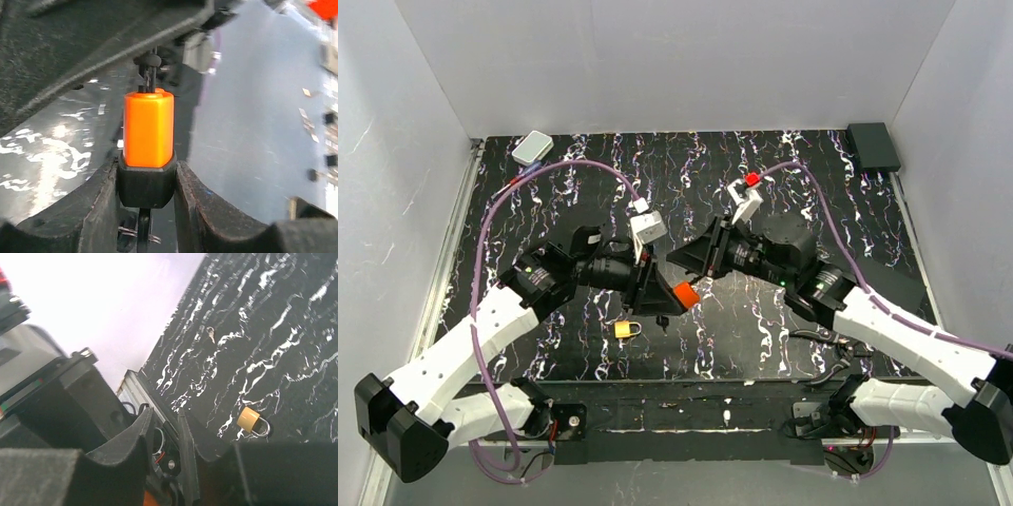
Pixel 336,124 or pixel 156,196, farther from camera? Answer in JSON. -> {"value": "pixel 336,124"}
Work out how far the orange padlock @ 147,128 is from the dark key @ 144,227. Report lengths in cm. Answer in JSON. -> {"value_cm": 4.2}
Tell me the distance from the viewpoint to the orange padlock @ 147,128. Report lengths in cm. Answer in JSON. -> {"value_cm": 11.0}
